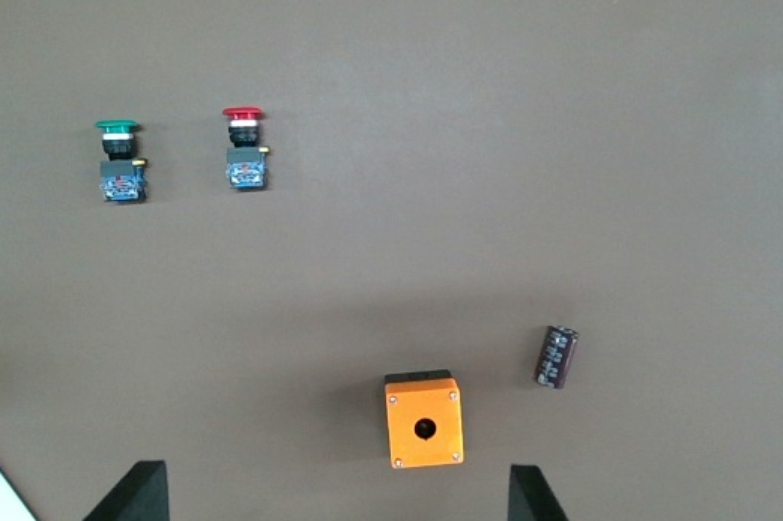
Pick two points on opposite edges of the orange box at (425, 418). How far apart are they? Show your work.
Actual size ~ 7.1 cm
Endpoints: (388, 421), (460, 416)
Size in pixels = sqrt((460 - 388)**2 + (421 - 416)**2) = 72 px
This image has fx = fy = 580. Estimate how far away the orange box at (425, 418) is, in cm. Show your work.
Depth = focal length * actual size / size in pixels = 580 * 7.1 / 72 = 57.2 cm
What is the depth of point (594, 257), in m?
0.618
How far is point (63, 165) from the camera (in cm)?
59.3
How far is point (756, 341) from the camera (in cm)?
63.4
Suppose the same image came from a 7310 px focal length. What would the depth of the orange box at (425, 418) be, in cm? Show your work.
Depth = focal length * actual size / size in pixels = 7310 * 7.1 / 72 = 720.8 cm
